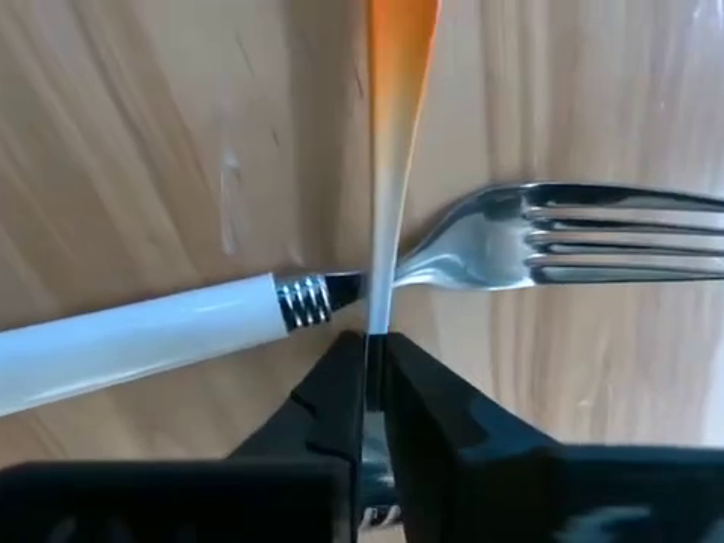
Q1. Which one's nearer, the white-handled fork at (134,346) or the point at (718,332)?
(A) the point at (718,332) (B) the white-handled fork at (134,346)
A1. B

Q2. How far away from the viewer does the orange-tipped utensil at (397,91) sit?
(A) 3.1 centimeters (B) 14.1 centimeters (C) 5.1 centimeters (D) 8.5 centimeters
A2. D

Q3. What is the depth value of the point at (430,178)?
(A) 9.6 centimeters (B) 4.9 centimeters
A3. A

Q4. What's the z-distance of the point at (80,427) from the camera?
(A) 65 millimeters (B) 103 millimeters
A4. B

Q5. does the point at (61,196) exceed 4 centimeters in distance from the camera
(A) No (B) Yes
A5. B

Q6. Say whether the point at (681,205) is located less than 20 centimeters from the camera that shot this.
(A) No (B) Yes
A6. B

